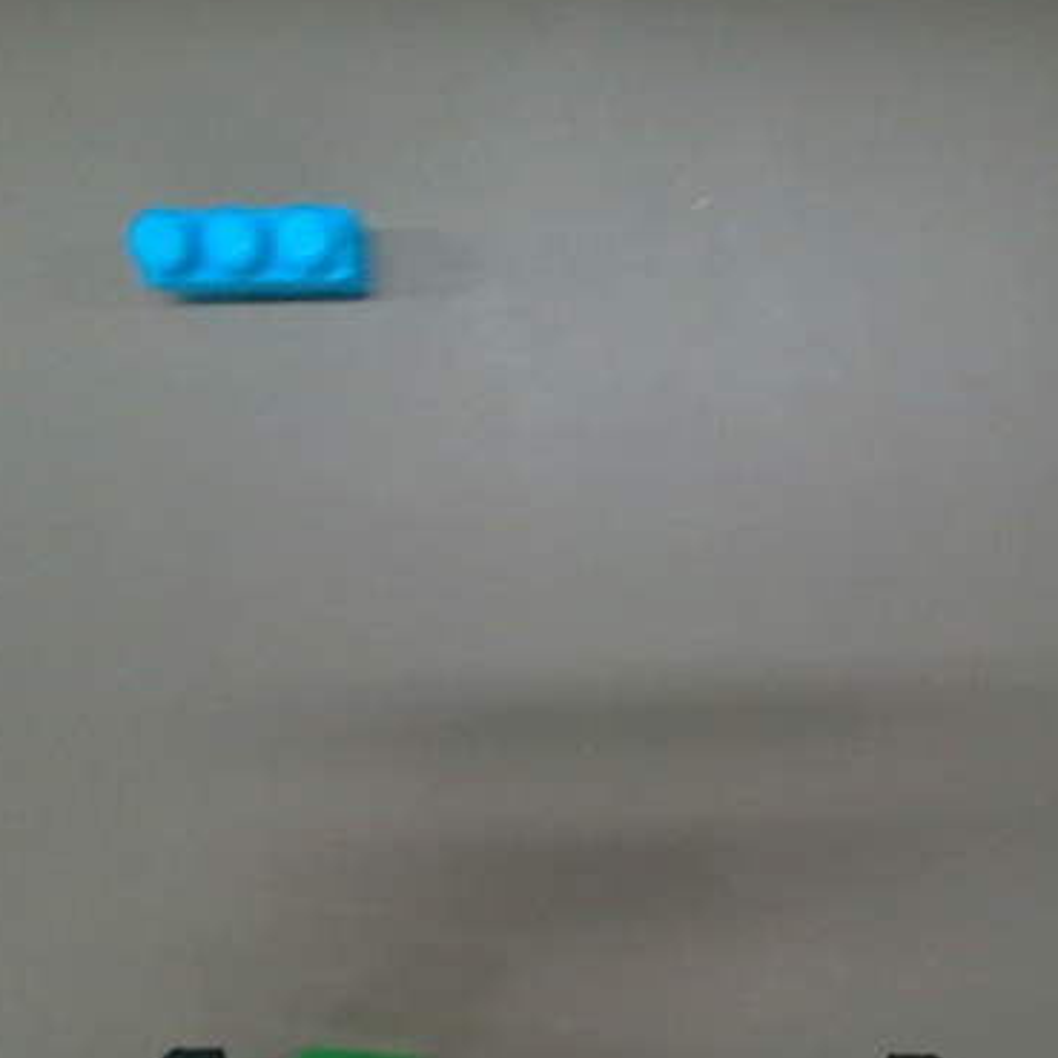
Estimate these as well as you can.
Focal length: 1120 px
Prompt: Which way should the blue three-stud brick at column 225, row 250 slide to reach the nearer side edge of the photo, left or right?
Response: Left

Prompt: Pushed sideways the short way to the frame's border, which border does the blue three-stud brick at column 225, row 250 hit, right or left?
Response: Left

